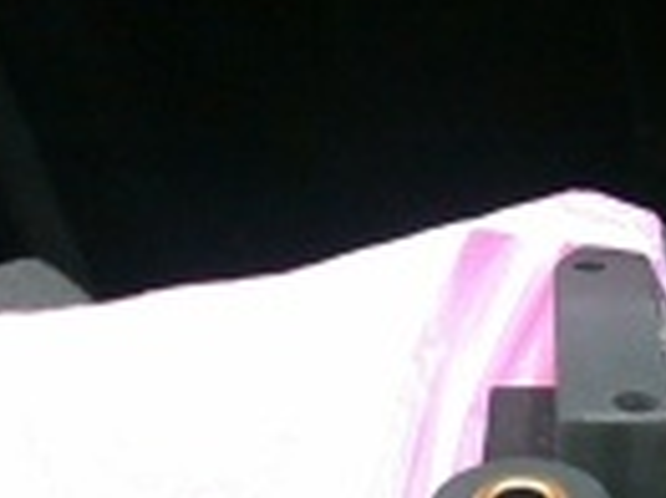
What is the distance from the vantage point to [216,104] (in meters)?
1.346

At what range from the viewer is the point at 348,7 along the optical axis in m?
1.224

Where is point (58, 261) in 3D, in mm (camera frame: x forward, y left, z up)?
(1601, 358, -21)

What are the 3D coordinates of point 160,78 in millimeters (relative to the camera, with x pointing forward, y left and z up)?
(1353, 189, 194)

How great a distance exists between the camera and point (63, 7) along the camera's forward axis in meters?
1.340

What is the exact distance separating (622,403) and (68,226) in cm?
147.6

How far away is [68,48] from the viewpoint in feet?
4.497

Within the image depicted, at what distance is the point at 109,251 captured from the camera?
1529 mm

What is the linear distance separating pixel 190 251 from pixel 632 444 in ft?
4.646

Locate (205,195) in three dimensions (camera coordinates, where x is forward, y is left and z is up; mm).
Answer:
(1424, 147, 63)

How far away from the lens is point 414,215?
52.81 inches

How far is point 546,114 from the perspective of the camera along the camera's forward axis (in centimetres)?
121.7

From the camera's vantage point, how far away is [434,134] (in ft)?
4.177

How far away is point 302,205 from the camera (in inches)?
54.58
